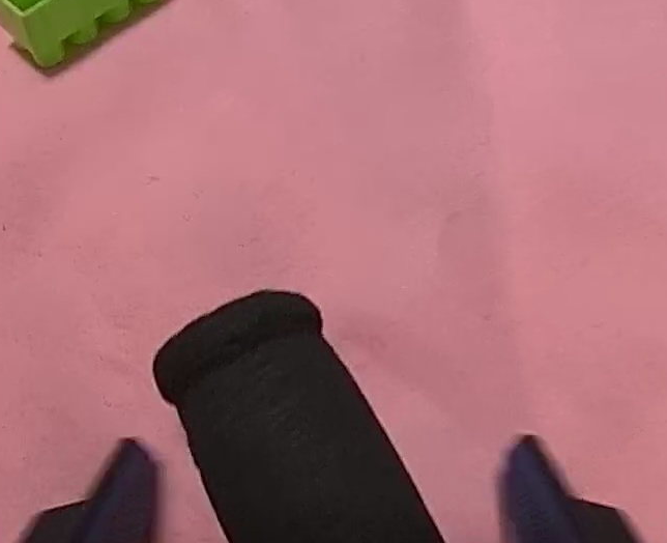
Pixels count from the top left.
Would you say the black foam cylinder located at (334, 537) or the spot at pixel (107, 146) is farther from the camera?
the spot at pixel (107, 146)
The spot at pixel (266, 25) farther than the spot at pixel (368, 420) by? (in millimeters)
61mm
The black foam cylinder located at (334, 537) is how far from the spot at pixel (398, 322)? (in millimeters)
54mm
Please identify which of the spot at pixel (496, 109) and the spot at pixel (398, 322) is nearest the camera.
the spot at pixel (398, 322)
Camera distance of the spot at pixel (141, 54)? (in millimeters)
145mm
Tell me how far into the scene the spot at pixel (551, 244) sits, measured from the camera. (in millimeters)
142mm
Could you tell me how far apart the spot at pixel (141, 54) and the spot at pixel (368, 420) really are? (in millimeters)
105mm
